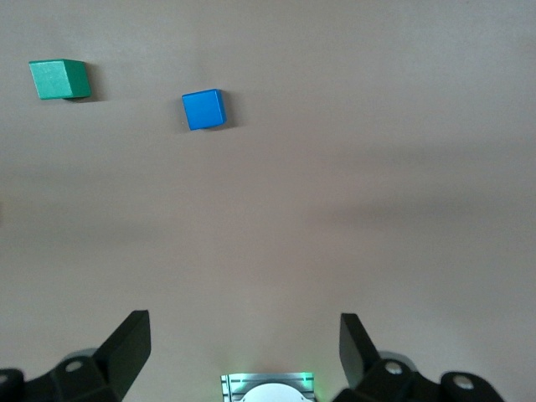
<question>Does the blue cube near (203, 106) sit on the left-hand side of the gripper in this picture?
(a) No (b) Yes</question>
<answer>b</answer>
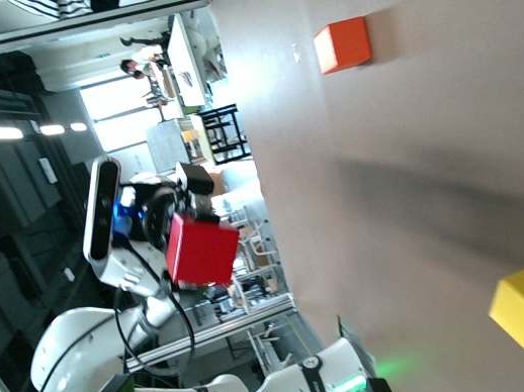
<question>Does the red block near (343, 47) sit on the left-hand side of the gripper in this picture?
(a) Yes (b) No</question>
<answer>b</answer>
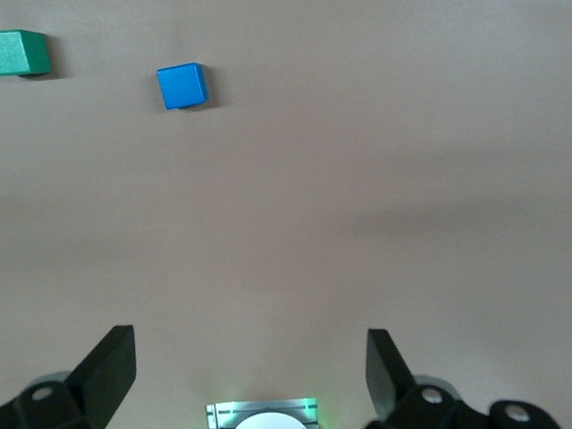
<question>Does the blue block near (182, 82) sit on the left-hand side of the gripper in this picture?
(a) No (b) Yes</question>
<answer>b</answer>
